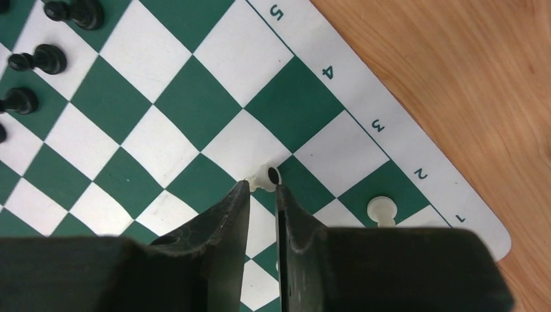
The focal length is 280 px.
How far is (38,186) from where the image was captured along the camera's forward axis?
0.19 m

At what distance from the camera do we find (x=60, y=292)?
0.03m

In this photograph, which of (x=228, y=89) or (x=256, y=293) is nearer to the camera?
(x=228, y=89)

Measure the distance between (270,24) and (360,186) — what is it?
9.7cm

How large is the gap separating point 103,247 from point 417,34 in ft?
0.47

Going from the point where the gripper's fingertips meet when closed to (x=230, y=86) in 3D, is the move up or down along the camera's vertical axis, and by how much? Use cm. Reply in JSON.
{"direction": "up", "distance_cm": 5.3}

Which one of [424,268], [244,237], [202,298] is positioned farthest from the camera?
[244,237]

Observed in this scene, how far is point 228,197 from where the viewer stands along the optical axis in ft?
0.39

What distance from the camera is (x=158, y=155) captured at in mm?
166

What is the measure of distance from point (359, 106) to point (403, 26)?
0.04 m

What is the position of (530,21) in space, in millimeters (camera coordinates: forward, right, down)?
(118, 109, -56)

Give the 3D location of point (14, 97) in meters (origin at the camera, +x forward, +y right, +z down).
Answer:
(0.156, -0.146, -0.032)

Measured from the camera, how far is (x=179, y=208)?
18.0 cm

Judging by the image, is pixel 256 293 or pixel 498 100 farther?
pixel 256 293

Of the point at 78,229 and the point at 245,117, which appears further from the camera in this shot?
the point at 78,229

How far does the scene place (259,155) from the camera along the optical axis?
15.8 centimetres

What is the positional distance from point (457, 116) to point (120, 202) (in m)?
0.20

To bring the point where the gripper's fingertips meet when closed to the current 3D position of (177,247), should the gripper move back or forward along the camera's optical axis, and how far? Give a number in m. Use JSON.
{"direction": "back", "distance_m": 0.083}

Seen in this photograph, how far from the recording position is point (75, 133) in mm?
168

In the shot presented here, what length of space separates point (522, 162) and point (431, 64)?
71mm

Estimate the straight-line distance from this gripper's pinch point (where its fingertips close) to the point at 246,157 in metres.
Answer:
0.02

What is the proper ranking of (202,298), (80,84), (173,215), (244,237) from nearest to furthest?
1. (202,298)
2. (244,237)
3. (80,84)
4. (173,215)

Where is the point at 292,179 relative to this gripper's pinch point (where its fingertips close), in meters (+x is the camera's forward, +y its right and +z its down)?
(0.012, 0.017, -0.004)

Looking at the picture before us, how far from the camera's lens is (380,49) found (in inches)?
5.09

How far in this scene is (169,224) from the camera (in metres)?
0.19

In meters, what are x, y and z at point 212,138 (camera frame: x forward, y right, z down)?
(0.157, -0.034, -0.009)

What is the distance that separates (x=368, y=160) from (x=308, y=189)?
3.7 cm
